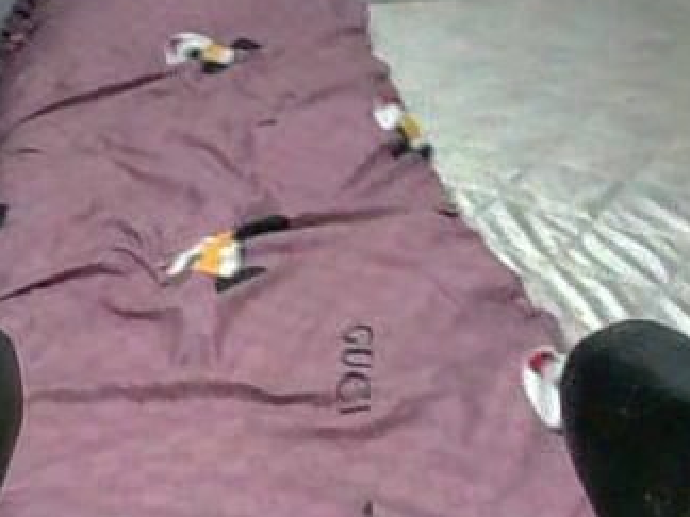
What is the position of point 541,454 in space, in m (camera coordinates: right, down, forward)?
(0.118, 0.119, 0.537)

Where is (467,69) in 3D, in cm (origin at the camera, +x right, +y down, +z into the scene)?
(15.2, -24.0, 115.2)

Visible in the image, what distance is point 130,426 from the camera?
0.550m

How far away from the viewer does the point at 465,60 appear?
118.3 cm

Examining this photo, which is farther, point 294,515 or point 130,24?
point 130,24

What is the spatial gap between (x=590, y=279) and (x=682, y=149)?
11.18 inches

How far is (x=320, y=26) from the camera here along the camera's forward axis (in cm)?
115.7

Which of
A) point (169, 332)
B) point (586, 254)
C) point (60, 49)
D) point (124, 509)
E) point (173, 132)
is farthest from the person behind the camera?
point (60, 49)

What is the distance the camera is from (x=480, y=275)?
0.685m

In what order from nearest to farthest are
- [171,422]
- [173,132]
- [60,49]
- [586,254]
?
1. [171,422]
2. [586,254]
3. [173,132]
4. [60,49]

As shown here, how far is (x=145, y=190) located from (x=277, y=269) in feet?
0.649

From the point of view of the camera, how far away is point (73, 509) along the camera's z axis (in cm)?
48.4

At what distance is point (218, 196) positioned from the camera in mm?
807

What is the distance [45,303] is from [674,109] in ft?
2.404

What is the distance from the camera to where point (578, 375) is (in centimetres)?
10.0

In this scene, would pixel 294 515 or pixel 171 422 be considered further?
pixel 171 422

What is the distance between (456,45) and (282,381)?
77.3 centimetres

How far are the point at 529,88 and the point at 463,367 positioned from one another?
23.31 inches

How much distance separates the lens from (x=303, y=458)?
52.8 centimetres

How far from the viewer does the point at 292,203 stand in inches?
31.44

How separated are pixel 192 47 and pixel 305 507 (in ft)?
2.456

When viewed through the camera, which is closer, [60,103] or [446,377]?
[446,377]

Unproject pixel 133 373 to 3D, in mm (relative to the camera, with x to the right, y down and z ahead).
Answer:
(-150, 81, 598)
